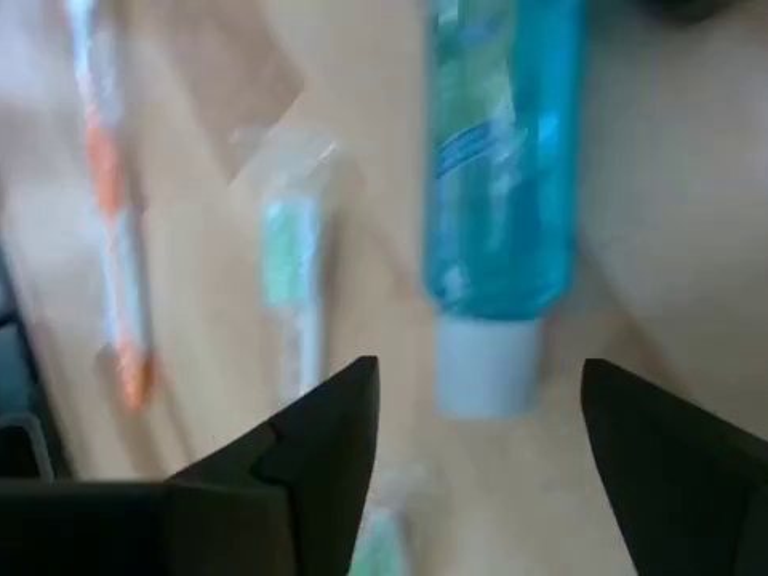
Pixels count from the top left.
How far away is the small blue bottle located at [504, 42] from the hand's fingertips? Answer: 6.4 cm
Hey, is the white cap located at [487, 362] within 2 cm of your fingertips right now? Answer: yes
